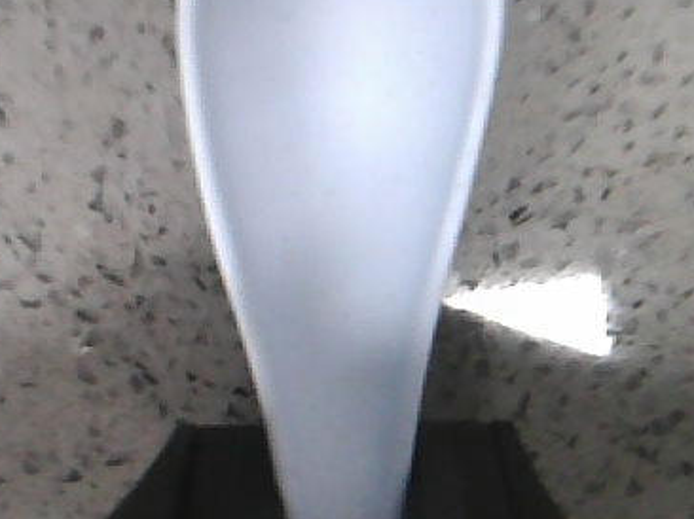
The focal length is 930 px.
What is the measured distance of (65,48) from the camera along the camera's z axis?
13.2 centimetres

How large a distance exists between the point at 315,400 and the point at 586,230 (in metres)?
0.05

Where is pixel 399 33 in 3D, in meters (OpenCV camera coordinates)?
(0.006, -0.027, 0.112)

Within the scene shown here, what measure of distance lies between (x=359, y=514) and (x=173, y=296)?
1.90 inches

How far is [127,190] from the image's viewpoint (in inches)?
5.25

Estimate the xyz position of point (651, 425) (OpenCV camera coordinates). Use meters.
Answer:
(0.046, 0.025, 0.142)

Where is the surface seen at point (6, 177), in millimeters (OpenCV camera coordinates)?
(-49, -12, 135)

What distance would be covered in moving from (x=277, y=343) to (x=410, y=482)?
0.02m

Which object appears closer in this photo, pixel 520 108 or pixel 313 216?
pixel 313 216

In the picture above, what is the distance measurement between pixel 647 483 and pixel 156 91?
0.09 m

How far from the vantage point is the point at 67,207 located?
135 millimetres

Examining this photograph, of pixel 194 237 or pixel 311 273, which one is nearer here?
pixel 311 273

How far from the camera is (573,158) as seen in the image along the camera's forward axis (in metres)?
0.14

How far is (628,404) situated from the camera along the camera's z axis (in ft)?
0.47

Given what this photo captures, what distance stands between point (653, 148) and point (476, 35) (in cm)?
3.9

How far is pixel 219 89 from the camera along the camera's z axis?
11.2 cm

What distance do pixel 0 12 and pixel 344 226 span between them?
0.195 ft

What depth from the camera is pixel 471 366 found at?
0.14m

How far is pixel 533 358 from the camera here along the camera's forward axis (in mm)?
140

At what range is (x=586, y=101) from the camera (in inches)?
5.31

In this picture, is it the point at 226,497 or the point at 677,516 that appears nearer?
the point at 226,497
